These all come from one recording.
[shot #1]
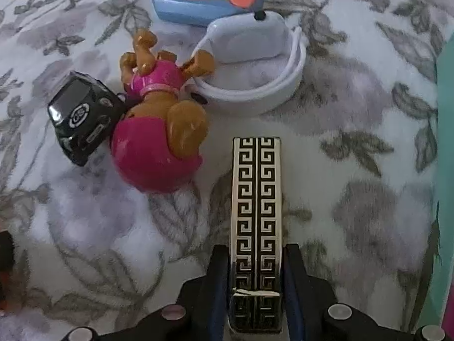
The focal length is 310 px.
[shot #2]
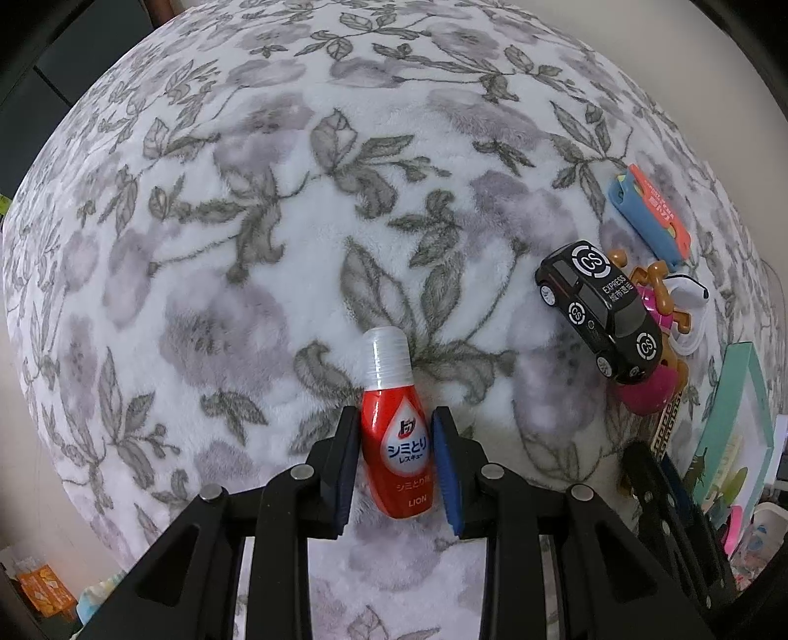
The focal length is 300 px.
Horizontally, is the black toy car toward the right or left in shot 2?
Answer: Right
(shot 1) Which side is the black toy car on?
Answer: Left
